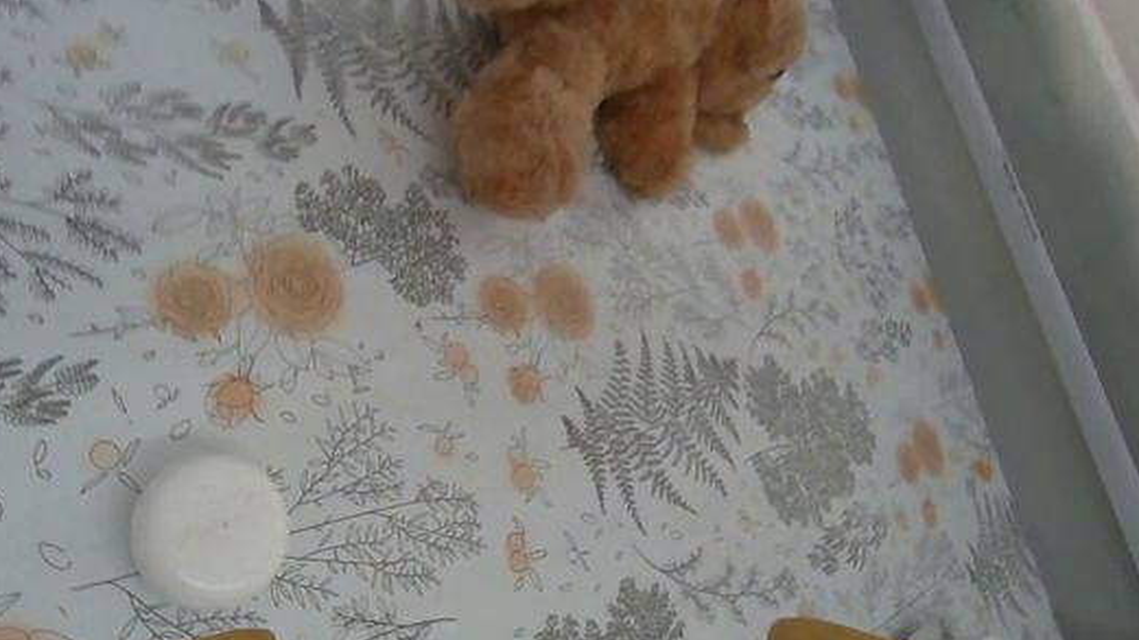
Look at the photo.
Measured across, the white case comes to 1.9 inches.
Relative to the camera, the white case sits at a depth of 10.5 inches.
